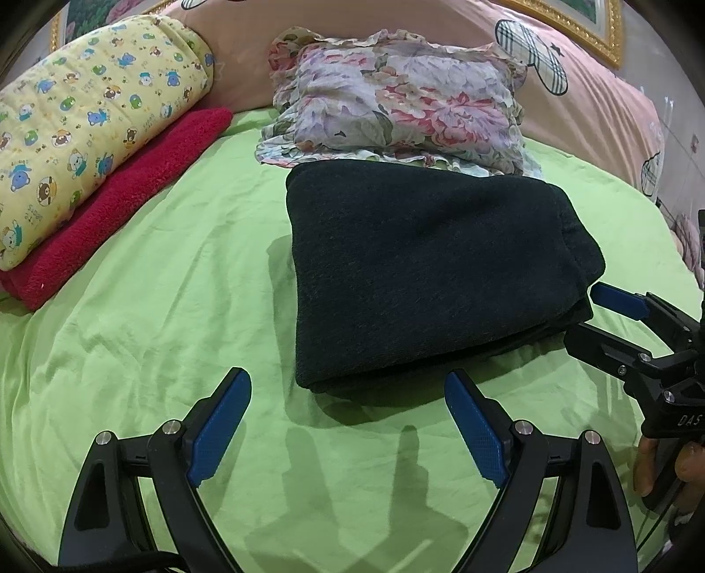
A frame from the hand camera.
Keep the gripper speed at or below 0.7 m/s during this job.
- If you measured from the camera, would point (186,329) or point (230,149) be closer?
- point (186,329)
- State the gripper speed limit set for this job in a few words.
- 0.7 m/s
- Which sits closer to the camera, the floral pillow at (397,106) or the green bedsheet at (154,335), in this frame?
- the green bedsheet
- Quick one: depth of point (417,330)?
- ~13.5 centimeters
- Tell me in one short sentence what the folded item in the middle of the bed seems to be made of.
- It seems to be made of soft fabric.
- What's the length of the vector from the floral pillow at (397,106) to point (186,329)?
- ~40.6 centimeters
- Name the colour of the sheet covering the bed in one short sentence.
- The sheet is light green.
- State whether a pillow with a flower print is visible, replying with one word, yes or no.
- Yes
